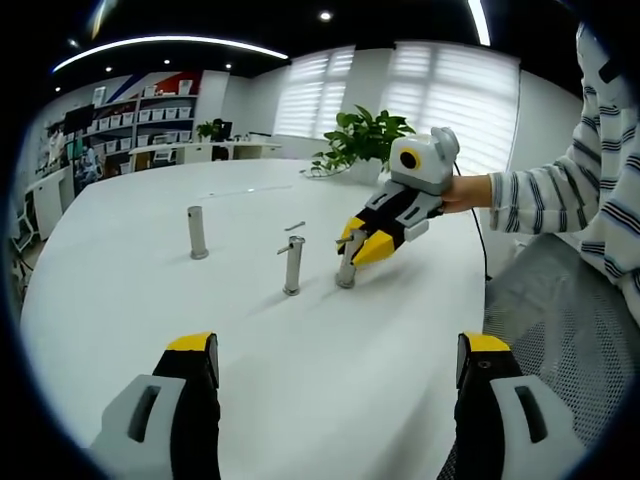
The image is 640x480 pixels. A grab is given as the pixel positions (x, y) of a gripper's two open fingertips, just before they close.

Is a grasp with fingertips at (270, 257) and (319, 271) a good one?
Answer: Yes

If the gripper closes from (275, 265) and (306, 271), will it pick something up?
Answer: Yes

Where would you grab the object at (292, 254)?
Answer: [[283, 258], [301, 274]]

